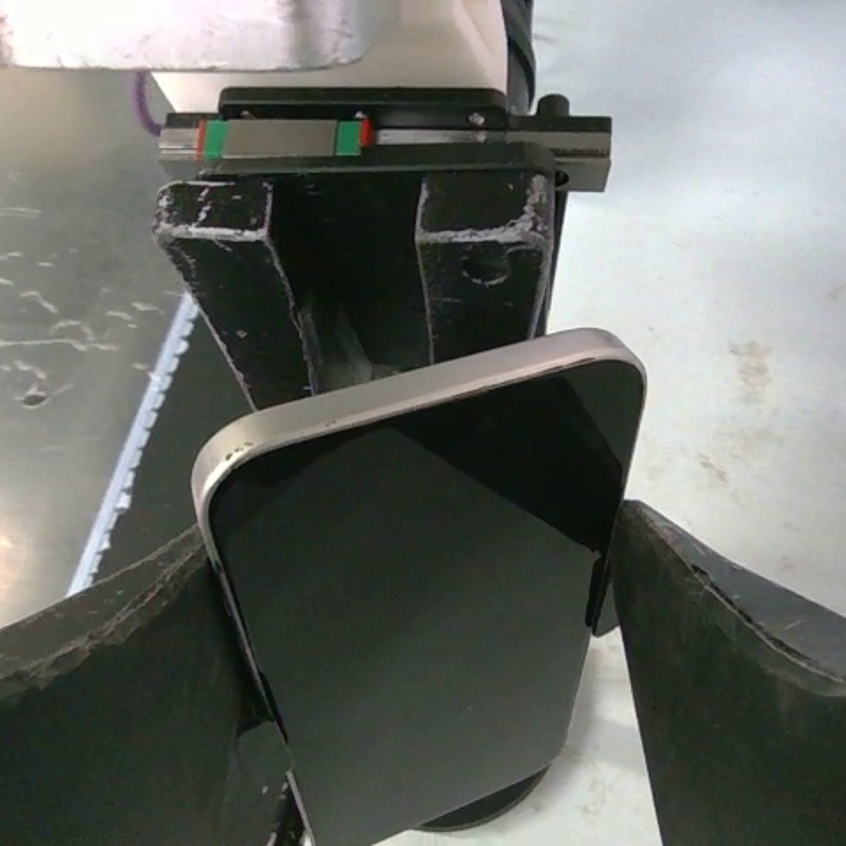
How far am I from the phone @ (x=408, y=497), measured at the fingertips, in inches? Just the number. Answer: 1.5
